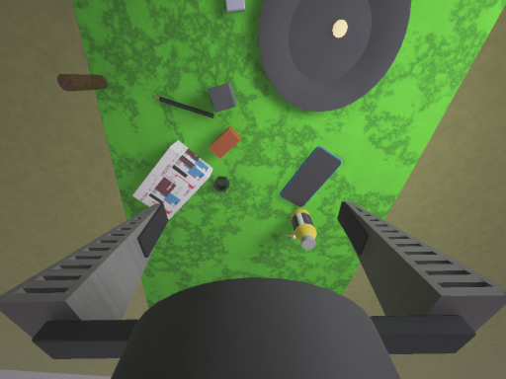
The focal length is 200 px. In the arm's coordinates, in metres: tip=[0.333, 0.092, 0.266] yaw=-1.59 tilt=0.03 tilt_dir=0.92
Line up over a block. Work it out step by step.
Block: at (224, 142)
Where the gripper would land: (255, 120)
Gap right in the picture ≈ -0.059 m
Gap up in the picture ≈ -0.034 m
Picture right, in the arm's axes = (cos(yaw), sin(yaw)) = (cos(-1.59), sin(-1.59)) = (-0.019, -1.000)
Picture up, in the arm's axes = (-sin(yaw), cos(yaw)) = (1.000, -0.019)
Move = gap right · picture right + gap up · picture up = -0.059 · (-0.019, -1.000) + (-0.034) · (1.000, -0.019) = (-0.033, 0.060) m
New position = tip + move = (0.333, 0.092) + (-0.033, 0.060) = (0.300, 0.152) m
Length of the move = √((-0.033)² + 0.060²) = 0.068 m
Already lined up (within 0.02 m)? 0.068 ≥ 0.02, so no
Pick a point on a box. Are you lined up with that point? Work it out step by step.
Box: at (174, 179)
Where the gripper would land: (255, 120)
Gap right in the picture ≈ -0.168 m
Gap up in the picture ≈ -0.105 m
Picture right, in the arm's axes = (cos(yaw), sin(yaw)) = (cos(-1.59), sin(-1.59)) = (-0.019, -1.000)
Picture up, in the arm's axes = (-sin(yaw), cos(yaw)) = (1.000, -0.019)
Move = gap right · picture right + gap up · picture up = -0.168 · (-0.019, -1.000) + (-0.105) · (1.000, -0.019) = (-0.102, 0.170) m
New position = tip + move = (0.333, 0.092) + (-0.102, 0.170) = (0.231, 0.262) m
Length of the move = √((-0.102)² + 0.170²) = 0.198 m
Lined up (within 0.02 m)? 0.198 ≥ 0.02, so no
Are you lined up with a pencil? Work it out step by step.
Pencil: at (185, 107)
Where the gripper would land: (255, 120)
Gap right in the picture ≈ -0.134 m
Gap up in the picture ≈ 0.028 m
Picture right, in the arm's axes = (cos(yaw), sin(yaw)) = (cos(-1.59), sin(-1.59)) = (-0.019, -1.000)
Picture up, in the arm's axes = (-sin(yaw), cos(yaw)) = (1.000, -0.019)
Move = gap right · picture right + gap up · picture up = -0.134 · (-0.019, -1.000) + 0.028 · (1.000, -0.019) = (0.031, 0.133) m
New position = tip + move = (0.333, 0.092) + (0.031, 0.133) = (0.364, 0.225) m
Length of the move = √(0.031² + 0.133²) = 0.137 m
Lined up (within 0.02 m)? 0.137 ≥ 0.02, so no
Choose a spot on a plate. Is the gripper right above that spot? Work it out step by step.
Plate: at (324, 57)
Where the gripper would land: (255, 120)
Gap right in the picture ≈ 0.119 m
Gap up in the picture ≈ 0.104 m
Picture right, in the arm's axes = (cos(yaw), sin(yaw)) = (cos(-1.59), sin(-1.59)) = (-0.019, -1.000)
Picture up, in the arm's axes = (-sin(yaw), cos(yaw)) = (1.000, -0.019)
Move = gap right · picture right + gap up · picture up = 0.119 · (-0.019, -1.000) + 0.104 · (1.000, -0.019) = (0.102, -0.121) m
New position = tip + move = (0.333, 0.092) + (0.102, -0.121) = (0.435, -0.029) m
Length of the move = √(0.102² + (-0.121)²) = 0.158 m
Lined up (within 0.02 m)? 0.158 ≥ 0.02, so no
